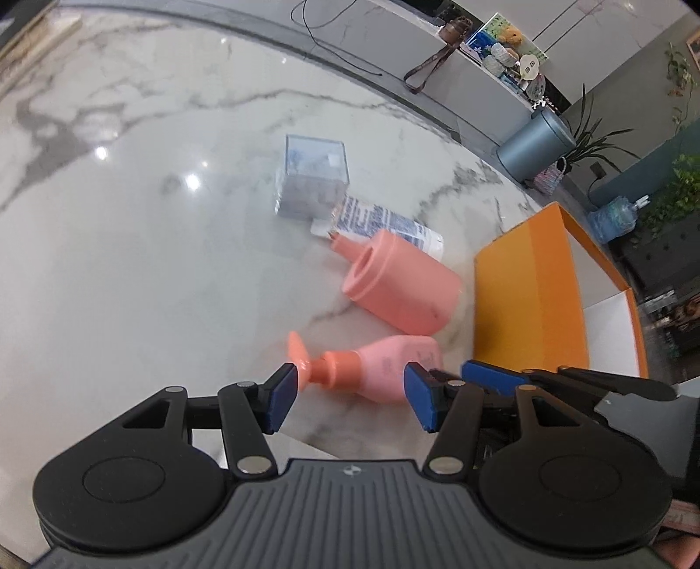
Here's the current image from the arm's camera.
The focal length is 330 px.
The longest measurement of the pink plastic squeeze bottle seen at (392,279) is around 10.5 cm.
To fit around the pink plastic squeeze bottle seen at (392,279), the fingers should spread 5.6 cm.
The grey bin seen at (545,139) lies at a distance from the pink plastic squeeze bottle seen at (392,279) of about 159.7 cm.
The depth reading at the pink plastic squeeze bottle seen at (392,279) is 21.0 cm.
